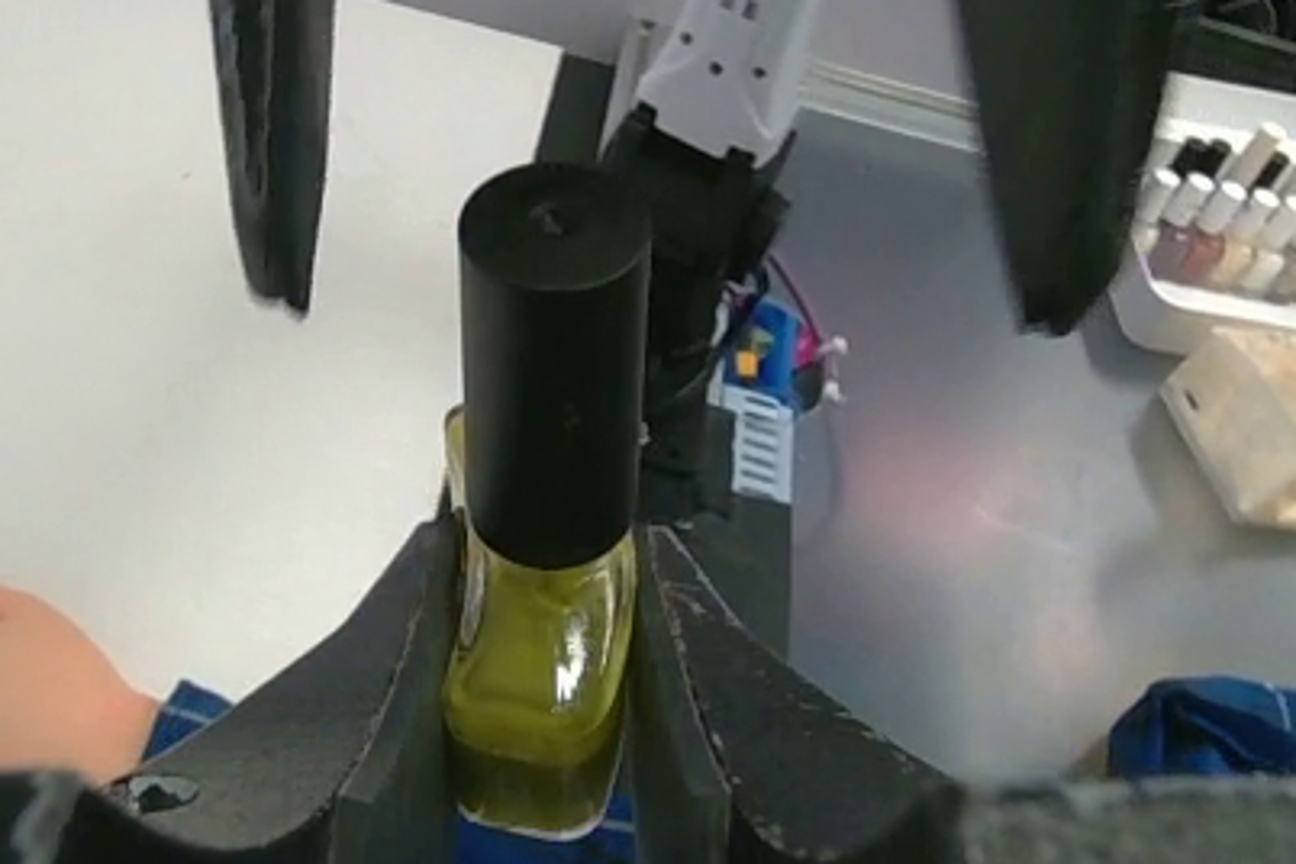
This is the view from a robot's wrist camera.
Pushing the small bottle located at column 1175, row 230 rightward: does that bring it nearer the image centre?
no
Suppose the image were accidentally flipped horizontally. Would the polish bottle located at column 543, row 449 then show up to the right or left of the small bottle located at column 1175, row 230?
right
